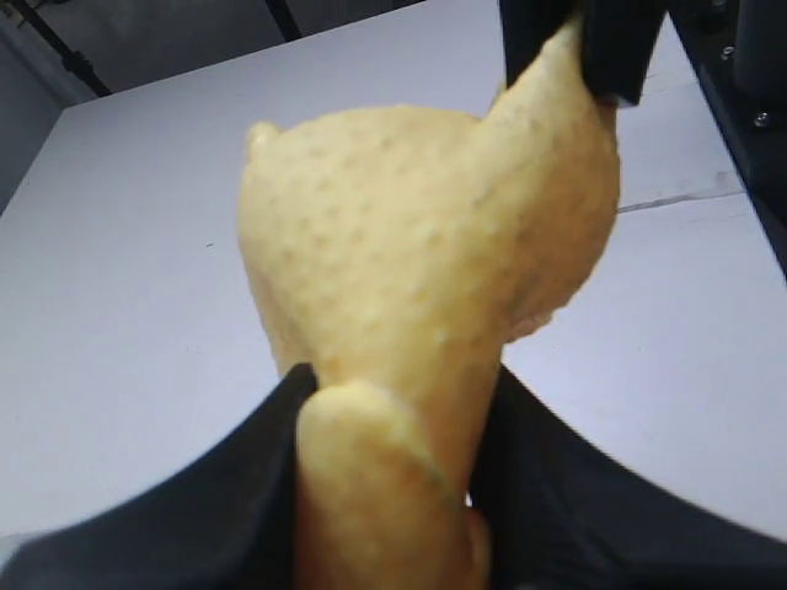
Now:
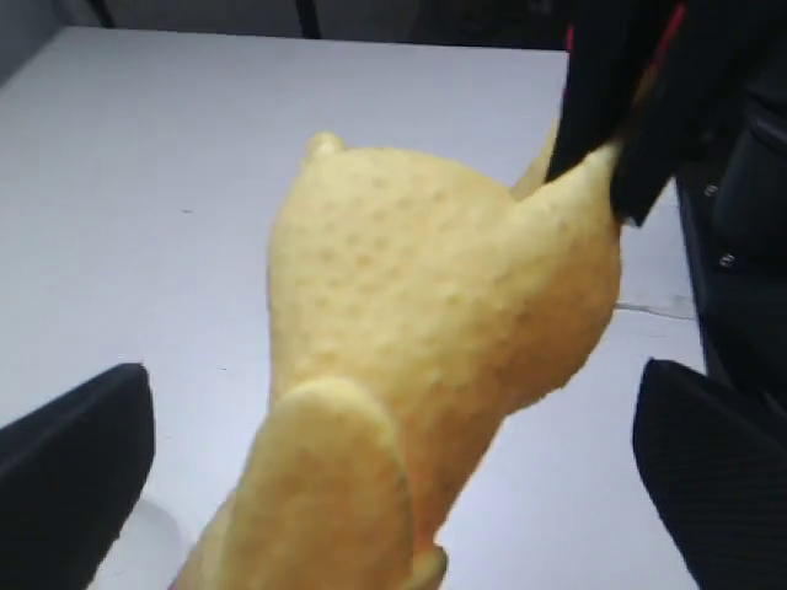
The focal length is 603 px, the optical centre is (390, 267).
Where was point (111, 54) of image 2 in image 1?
[107, 117]
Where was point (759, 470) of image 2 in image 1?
on the gripper
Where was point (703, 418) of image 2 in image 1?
on the gripper
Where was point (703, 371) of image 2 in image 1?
[766, 243]
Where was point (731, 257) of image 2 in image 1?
[765, 115]
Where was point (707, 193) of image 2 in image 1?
[724, 57]
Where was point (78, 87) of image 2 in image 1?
[86, 158]
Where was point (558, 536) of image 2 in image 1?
[657, 451]
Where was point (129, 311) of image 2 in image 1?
[187, 350]
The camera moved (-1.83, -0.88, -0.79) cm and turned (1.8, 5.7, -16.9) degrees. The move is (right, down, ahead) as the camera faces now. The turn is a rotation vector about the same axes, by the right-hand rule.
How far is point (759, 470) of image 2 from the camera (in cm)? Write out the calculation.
In image 1: it moves with the camera, so can't triangulate
Estimated depth ≈ 8.7 cm
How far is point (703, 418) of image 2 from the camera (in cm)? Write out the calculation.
In image 1: it moves with the camera, so can't triangulate
Estimated depth ≈ 9.9 cm
